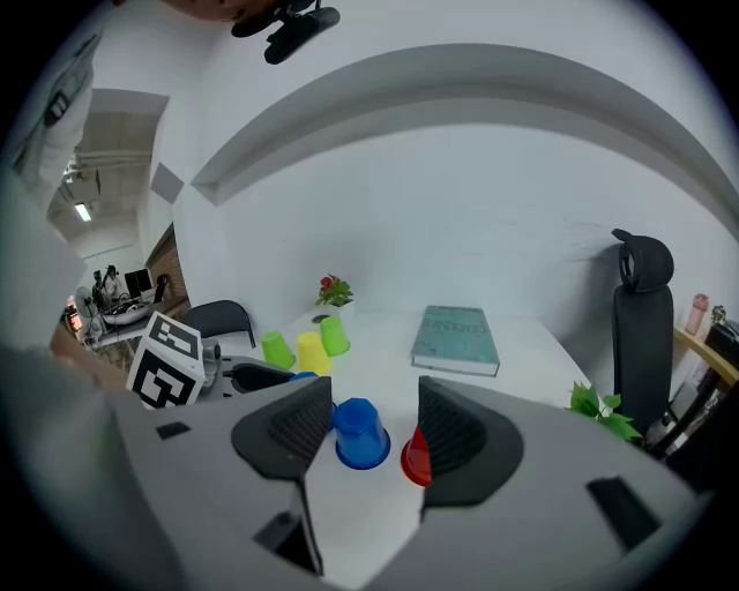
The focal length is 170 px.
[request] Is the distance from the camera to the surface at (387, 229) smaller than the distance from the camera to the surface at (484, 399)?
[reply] Nope.
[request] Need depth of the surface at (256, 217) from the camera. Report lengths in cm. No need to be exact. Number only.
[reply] 68
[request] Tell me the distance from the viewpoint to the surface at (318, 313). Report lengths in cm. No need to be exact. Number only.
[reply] 64
